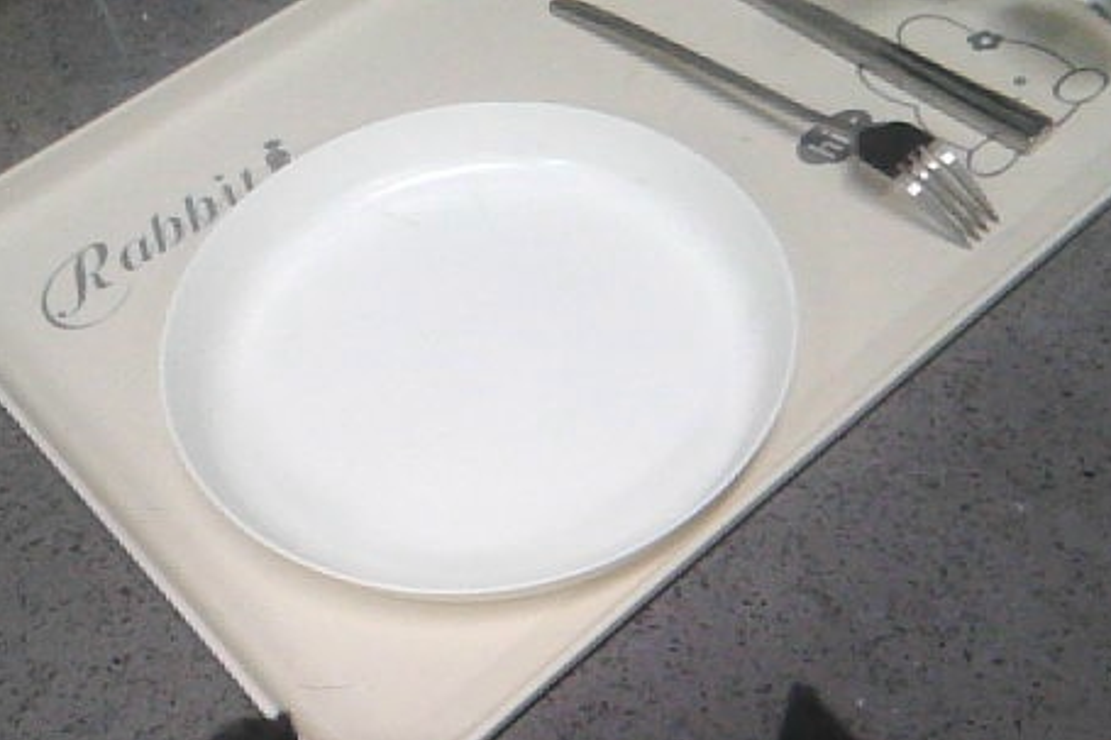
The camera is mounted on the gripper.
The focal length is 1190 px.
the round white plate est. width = 18.2 cm.
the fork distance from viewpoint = 37.7 cm.
